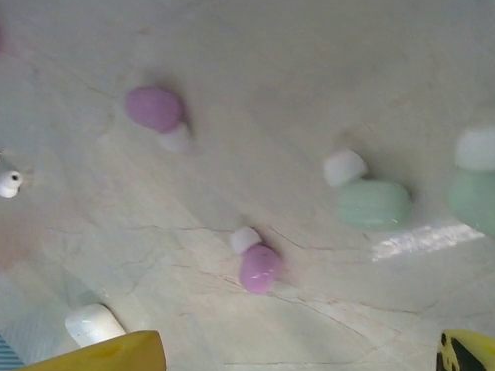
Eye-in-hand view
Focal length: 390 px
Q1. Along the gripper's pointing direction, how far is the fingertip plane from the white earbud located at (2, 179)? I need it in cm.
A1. 16.9 cm

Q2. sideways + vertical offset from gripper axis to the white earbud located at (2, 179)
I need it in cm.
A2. left: 19.6 cm / down: 2.7 cm

